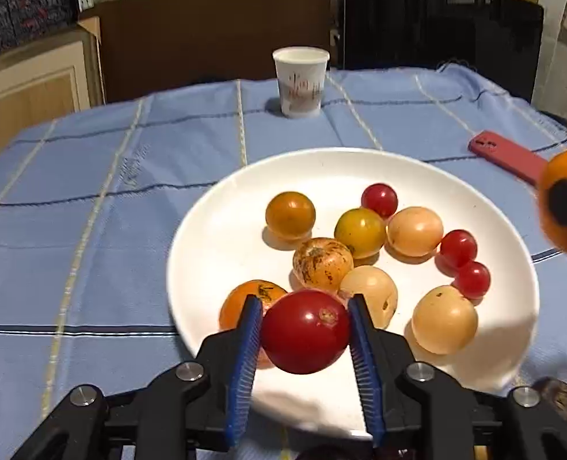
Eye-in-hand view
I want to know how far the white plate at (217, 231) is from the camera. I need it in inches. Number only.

10.4

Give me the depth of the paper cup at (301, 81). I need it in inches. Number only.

16.3

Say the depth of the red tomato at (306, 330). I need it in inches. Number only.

4.2

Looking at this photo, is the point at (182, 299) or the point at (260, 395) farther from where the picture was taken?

point at (182, 299)

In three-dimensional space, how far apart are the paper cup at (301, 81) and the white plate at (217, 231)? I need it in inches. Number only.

9.8

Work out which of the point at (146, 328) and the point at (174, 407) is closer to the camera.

point at (174, 407)

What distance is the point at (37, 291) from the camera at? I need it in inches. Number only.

9.6

